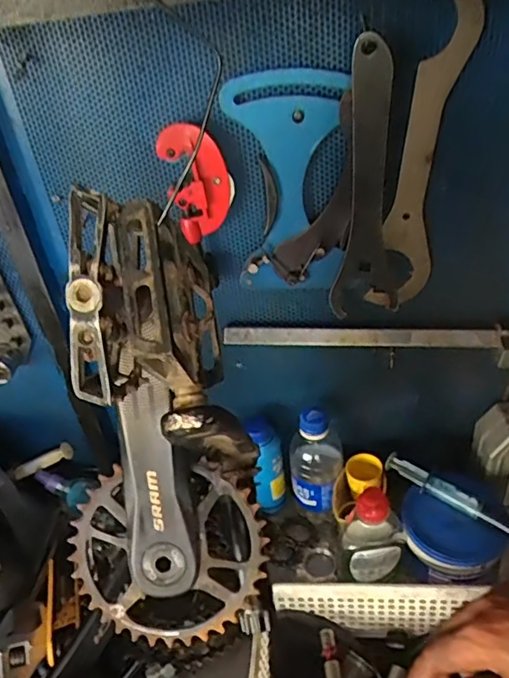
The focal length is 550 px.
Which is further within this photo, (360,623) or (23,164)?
(360,623)

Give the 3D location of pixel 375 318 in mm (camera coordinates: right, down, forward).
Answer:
(123, -21, 563)

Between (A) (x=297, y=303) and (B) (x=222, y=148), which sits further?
(A) (x=297, y=303)

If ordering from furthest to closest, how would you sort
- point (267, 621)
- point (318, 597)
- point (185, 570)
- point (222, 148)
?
1. point (318, 597)
2. point (222, 148)
3. point (267, 621)
4. point (185, 570)

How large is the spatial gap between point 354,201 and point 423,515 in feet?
1.090

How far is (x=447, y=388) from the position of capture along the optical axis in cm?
60.5

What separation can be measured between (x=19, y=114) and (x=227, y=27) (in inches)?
7.83

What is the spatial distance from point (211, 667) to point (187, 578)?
0.881ft

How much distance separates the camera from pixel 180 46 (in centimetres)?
43.4

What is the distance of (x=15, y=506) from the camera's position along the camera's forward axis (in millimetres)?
682

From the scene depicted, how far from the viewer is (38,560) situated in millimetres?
658

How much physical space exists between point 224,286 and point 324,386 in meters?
0.170

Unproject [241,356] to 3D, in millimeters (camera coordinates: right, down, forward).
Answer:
(-14, 19, 615)

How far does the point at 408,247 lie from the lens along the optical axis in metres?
0.518

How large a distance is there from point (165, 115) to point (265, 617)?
16.19 inches

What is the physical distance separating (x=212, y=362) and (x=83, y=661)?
0.366 m

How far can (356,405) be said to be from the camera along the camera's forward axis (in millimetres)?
650

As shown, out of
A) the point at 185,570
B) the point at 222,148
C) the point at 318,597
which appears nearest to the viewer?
the point at 185,570

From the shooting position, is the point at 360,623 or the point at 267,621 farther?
the point at 360,623

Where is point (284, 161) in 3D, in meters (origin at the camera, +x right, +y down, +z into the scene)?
(0.026, -0.152, 0.476)

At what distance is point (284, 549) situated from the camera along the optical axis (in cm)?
65.9

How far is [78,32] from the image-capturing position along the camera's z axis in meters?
0.438

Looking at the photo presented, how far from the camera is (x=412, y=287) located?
53.9 centimetres
